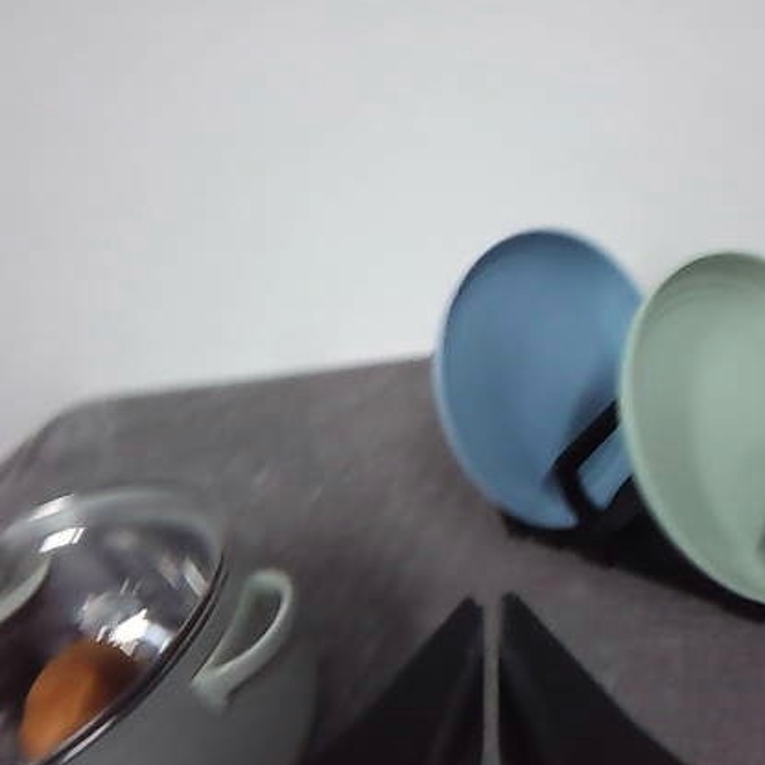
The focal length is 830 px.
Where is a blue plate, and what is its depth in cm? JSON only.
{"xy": [539, 316], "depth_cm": 57.2}
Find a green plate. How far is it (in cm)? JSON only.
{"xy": [749, 386], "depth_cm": 49.5}
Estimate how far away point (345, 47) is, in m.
0.742
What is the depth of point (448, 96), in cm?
73.9
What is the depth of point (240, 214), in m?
0.879
